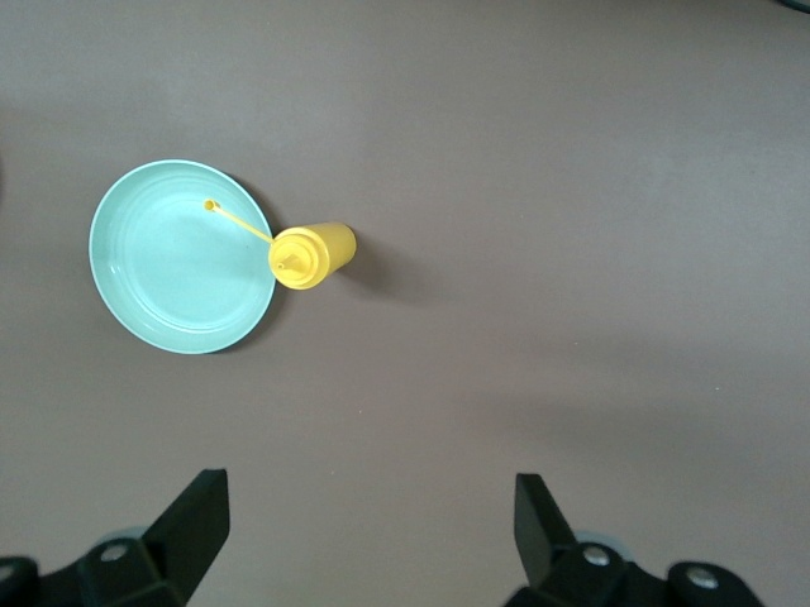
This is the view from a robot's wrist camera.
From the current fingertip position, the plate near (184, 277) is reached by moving 225mm to the left, 48mm up and 367mm forward.
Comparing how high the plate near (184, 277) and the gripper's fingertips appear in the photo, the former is higher.
